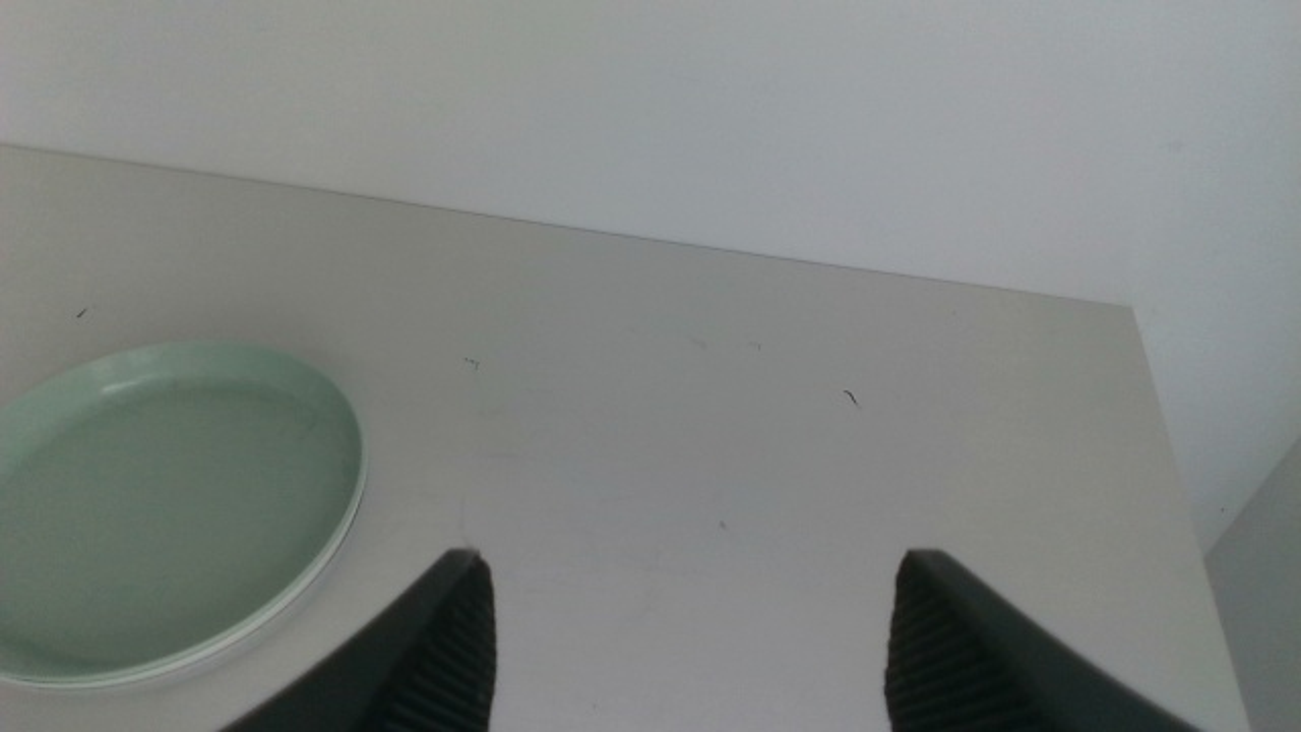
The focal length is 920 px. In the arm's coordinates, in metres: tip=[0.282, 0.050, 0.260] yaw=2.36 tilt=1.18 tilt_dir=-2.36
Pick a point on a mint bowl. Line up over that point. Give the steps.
Mint bowl: at (165, 499)
Where the gripper would land: below the picture
Gap right in the picture ≈ -0.232 m
Gap up in the picture ≈ 0.212 m
Picture right, in the arm's axes = (cos(yaw), sin(yaw)) = (cos(2.36), sin(2.36)) = (-0.710, 0.704)
Picture up, in the arm's axes = (-sin(yaw), cos(yaw)) = (-0.704, -0.710)
Move = gap right × picture right + gap up × picture up = -0.232 × (-0.710, 0.704) + 0.212 × (-0.704, -0.710) = (0.015, -0.314) m
New position = tip + move = (0.282, 0.050) + (0.015, -0.314) = (0.297, -0.264) m
Length of the move = √(0.015² + (-0.314)²) = 0.314 m
Already lined up (within 0.02 m)? 0.314 ≥ 0.02, so no
